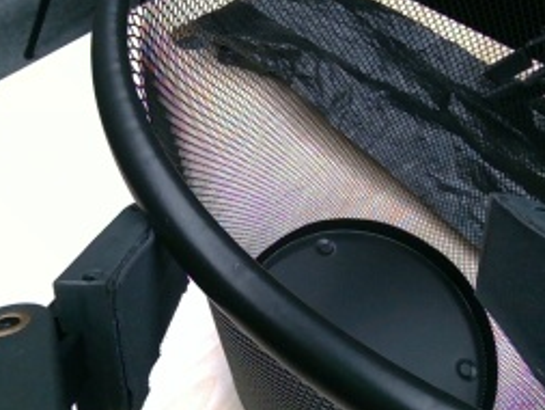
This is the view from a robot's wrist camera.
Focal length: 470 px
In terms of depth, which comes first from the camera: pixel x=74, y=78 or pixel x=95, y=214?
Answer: pixel x=95, y=214
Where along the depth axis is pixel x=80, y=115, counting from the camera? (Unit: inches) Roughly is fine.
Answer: roughly 18 in
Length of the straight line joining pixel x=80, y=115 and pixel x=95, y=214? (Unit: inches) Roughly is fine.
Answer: roughly 5 in
